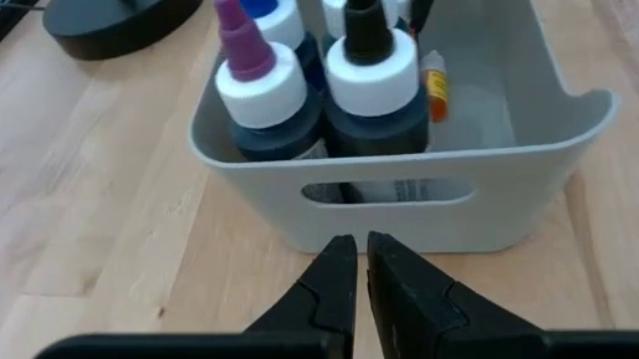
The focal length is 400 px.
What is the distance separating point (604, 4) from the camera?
0.26 m

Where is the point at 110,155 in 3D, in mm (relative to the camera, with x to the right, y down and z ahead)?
(-143, -16, 273)

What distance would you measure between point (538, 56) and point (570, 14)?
0.392ft

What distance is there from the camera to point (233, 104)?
0.13m

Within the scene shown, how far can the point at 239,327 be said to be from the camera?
0.18 m

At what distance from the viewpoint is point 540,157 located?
11.5 cm

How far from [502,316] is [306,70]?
0.373 ft

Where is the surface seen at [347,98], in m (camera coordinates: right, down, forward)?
(0.009, -0.025, 0.125)

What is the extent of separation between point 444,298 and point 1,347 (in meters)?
0.23

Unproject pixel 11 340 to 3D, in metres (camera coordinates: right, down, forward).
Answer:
(-0.156, 0.082, 0.203)

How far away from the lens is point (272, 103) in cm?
12.7

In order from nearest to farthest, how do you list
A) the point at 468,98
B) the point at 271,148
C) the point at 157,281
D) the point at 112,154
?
the point at 271,148
the point at 157,281
the point at 468,98
the point at 112,154

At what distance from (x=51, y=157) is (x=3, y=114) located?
0.10 meters

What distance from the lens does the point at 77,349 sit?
0.04 meters

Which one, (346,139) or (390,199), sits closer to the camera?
(346,139)

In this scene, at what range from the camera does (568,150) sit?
0.11 m

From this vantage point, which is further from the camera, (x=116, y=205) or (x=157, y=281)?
(x=116, y=205)

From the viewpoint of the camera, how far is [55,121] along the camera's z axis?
311 millimetres

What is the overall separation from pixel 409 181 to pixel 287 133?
4.8 centimetres

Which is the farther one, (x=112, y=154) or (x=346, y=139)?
(x=112, y=154)

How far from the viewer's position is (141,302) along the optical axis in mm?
201

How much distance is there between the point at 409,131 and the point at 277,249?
0.335 ft

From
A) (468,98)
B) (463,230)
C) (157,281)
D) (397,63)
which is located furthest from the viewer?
(468,98)
